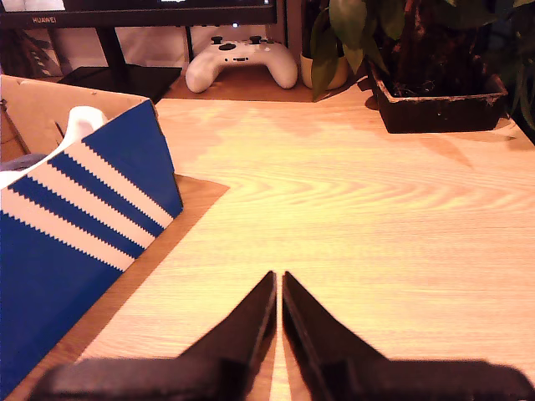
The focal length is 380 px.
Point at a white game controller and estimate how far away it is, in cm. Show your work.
Pixel: (262, 52)
Opposite edges: (189, 65), (293, 60)
Apparent size = √((293 - 189)² + (65 - 60)²) = 104 px
Actual size ≈ 14.8 cm
Depth = focal length · actual size / apparent size = 380 · 14.8 / 104 = 54.1 cm
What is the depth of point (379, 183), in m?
0.362
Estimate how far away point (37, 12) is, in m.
0.449
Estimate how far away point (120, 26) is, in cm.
44.1
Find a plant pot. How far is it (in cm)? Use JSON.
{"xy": [472, 112], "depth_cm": 40.6}
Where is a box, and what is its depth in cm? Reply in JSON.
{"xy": [86, 209], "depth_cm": 25.1}
